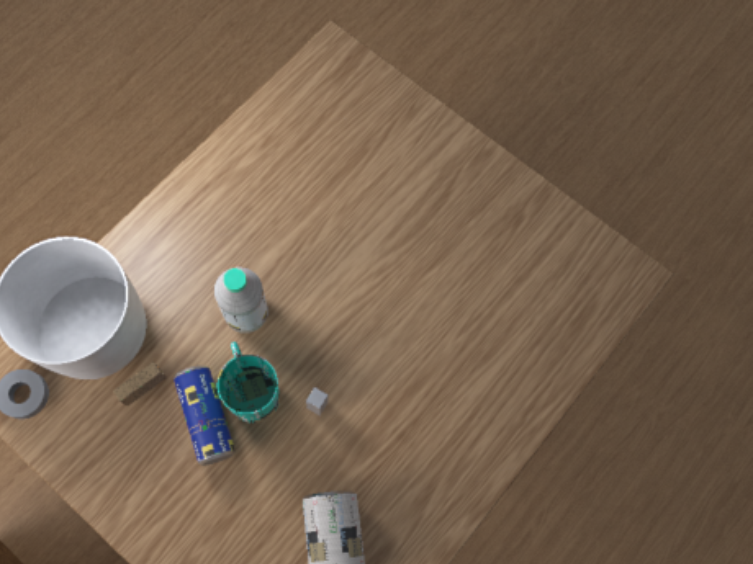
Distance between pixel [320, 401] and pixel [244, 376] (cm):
13
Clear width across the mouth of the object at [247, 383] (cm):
8
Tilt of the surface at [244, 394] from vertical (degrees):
90
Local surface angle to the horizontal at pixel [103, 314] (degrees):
0
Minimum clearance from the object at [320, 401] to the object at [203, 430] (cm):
12
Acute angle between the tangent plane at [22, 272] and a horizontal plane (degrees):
89
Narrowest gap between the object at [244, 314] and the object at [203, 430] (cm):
7
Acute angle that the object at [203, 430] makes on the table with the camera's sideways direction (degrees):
70
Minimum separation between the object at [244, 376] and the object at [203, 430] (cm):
1
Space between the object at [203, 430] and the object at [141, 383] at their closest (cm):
2
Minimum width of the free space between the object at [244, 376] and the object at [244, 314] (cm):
3
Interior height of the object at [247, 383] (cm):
10
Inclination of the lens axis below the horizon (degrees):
70
